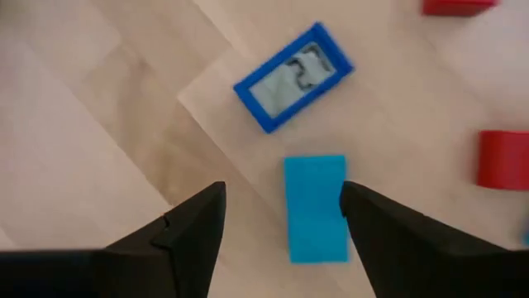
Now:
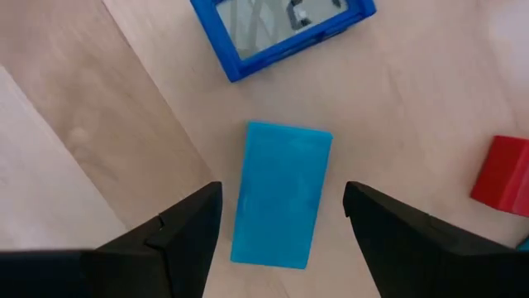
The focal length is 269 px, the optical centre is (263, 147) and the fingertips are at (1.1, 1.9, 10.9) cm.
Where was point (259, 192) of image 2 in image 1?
[301, 207]
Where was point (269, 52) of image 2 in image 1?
[289, 110]
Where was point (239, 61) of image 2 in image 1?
[270, 120]
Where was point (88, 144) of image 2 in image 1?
[178, 194]
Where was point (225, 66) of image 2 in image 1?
[262, 125]
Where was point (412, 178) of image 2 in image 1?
[421, 177]
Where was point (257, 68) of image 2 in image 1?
[283, 121]
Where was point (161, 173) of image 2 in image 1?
[229, 206]
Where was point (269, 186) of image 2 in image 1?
[308, 201]
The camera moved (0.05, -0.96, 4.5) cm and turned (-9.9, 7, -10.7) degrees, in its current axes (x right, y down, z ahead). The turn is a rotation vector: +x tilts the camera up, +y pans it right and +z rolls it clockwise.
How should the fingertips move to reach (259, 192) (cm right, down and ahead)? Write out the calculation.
Match in image 1: (301, 207)
Lens distortion: small
Corrected for the turn = (301, 207) rotated by (9.9, -7, 10.7) degrees = (260, 162)
Shift in y = 162 - 192 = -30 px
Pixels from centre = 162 - 147 = 15 px
Depth = (focal length × move down - pixels from centre × move ahead) / shift = (269 × (-0.96) - 15 × 4.5) / (-30) = (-258.24 - 67.5) / (-30) = -325.74 / (-30) = 10.9 cm
Right of the camera = (x - centre x) × depth / focal length = (259 - 263) × 10.9 / 269 = -0.2 cm
Down from the camera = (y - centre y) × depth / focal length = (192 - 147) × 10.9 / 269 = 1.8 cm
Offset = (right, down, depth) - fingertips = (-0.2, 1.8, 10.9) - (1.1, 1.9, 10.9) = (-1.3, -0.1, 0.0) cm
Between the fingers? yes
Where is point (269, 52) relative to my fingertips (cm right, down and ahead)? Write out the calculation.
Match in image 1: (289, 110)
Lens distortion: small
Corrected for the turn = (289, 110) rotated by (9.9, -7, 10.7) degrees = (268, 64)
Shift in y = 64 - 52 = 12 px
Pixels from centre = 64 - 147 = -83 px
Depth = (focal length × move down - pixels from centre × move ahead) / shift = (269 × (-0.96) - (-83) × 4.5) / 12 = (-258.24 - (-373.5)) / 12 = 115.26 / 12 = 9.6 cm
Right of the camera = (x - centre x) × depth / focal length = (269 - 263) × 9.6 / 269 = 0.2 cm
Down from the camera = (y - centre y) × depth / focal length = (52 - 147) × 9.6 / 269 = -3.4 cm
Offset = (right, down, depth) - fingertips = (0.2, -3.4, 9.6) - (1.1, 1.9, 10.9) = (-0.9, -5.3, -1.3) cm
Between the fingers? no
